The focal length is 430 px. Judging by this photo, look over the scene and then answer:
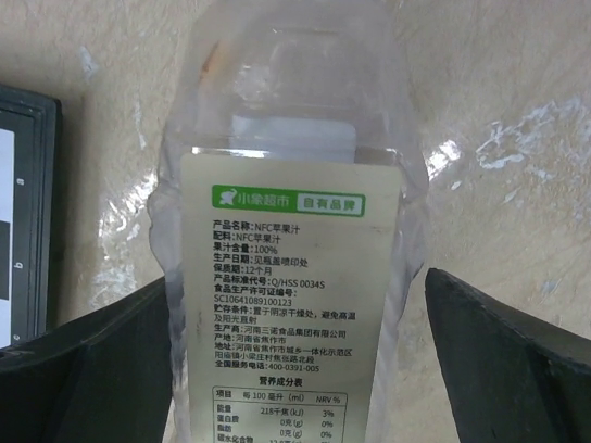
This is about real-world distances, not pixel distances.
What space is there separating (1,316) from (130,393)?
0.382ft

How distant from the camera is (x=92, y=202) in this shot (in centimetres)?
18.6

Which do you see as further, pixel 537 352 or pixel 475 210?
pixel 475 210

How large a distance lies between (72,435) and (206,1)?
0.477 ft

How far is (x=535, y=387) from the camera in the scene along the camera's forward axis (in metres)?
0.074

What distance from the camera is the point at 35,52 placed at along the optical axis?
0.546ft

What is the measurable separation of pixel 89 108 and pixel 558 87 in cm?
18.7

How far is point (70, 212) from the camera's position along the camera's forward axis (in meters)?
0.187

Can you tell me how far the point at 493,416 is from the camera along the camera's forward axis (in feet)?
0.304

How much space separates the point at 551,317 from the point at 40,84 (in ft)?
0.811

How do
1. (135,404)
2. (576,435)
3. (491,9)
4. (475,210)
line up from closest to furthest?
(576,435), (135,404), (491,9), (475,210)

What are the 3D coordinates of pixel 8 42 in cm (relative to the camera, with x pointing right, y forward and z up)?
(-10.9, 16.6, 6.8)

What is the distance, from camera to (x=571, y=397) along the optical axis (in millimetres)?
64

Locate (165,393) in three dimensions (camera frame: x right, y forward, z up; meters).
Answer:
(-0.037, 0.123, -0.050)

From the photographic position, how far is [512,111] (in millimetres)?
169

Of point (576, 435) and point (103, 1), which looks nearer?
point (576, 435)

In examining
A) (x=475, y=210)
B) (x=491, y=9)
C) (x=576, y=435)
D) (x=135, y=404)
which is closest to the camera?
(x=576, y=435)

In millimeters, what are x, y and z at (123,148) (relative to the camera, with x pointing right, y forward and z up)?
(-70, 178, 30)

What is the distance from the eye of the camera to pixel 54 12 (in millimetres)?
162

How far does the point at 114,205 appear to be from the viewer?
0.611 feet

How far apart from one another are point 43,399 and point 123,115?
0.129 meters

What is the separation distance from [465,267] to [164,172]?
5.44 inches

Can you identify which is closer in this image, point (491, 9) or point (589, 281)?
point (491, 9)
